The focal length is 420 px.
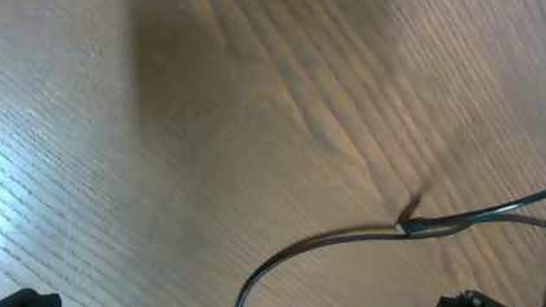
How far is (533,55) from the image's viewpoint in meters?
0.345

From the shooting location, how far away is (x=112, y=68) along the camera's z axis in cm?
22.1

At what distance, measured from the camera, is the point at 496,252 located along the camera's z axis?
0.371 m

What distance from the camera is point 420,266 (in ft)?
1.107

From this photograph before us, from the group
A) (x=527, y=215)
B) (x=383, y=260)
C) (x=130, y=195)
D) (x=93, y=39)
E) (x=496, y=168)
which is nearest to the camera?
(x=93, y=39)

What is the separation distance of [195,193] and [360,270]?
14.3 cm

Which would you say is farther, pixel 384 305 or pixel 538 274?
pixel 538 274

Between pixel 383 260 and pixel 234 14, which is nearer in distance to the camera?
pixel 234 14

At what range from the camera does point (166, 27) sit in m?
0.228

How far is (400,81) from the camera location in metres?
0.297

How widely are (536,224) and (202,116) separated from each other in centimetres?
32.3

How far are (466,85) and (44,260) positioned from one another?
31.0cm

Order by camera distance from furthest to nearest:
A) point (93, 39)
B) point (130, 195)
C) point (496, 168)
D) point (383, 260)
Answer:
point (496, 168)
point (383, 260)
point (130, 195)
point (93, 39)

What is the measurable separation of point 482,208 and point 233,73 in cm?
24.2

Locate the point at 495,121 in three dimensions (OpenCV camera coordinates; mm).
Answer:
(176, -25, 341)

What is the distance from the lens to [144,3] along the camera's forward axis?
22.2 centimetres

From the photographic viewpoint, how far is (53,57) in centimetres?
20.9

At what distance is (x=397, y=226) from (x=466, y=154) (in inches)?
3.19

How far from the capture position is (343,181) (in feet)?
0.962

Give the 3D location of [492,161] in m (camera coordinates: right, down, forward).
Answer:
(0.178, 0.007, 0.348)

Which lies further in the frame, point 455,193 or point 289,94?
point 455,193

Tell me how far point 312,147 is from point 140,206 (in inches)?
4.56

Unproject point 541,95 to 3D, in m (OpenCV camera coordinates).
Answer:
(0.221, -0.048, 0.357)
